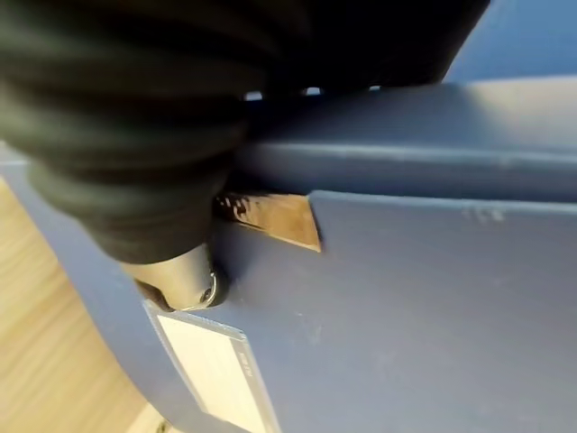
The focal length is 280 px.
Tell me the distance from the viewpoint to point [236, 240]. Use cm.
8.4
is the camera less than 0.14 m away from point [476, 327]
yes
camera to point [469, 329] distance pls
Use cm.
6.4
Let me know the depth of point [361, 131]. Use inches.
2.5
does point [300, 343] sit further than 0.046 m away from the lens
yes
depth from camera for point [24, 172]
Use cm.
12.6
